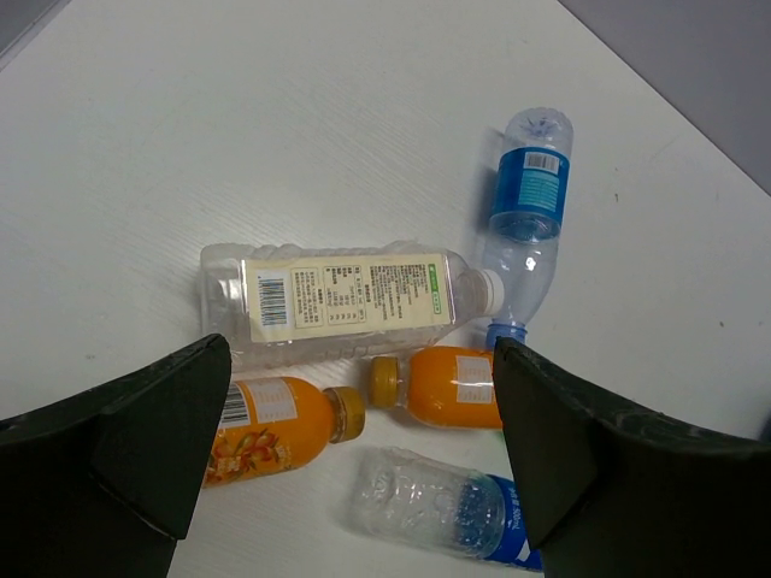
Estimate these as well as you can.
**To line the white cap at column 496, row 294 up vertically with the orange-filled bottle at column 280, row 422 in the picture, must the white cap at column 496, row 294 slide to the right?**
No.

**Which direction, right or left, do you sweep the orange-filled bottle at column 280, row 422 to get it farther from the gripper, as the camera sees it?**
Left.

